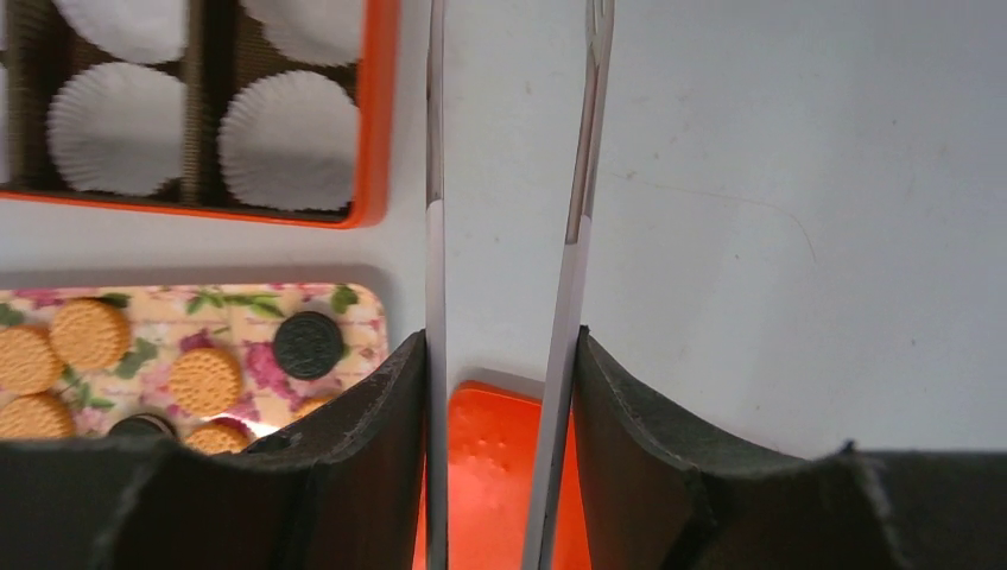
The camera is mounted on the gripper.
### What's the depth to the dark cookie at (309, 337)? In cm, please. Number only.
34.3

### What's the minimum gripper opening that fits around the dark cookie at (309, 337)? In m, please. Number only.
0.048

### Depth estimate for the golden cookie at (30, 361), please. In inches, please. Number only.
13.7

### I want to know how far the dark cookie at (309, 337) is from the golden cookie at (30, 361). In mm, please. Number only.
196

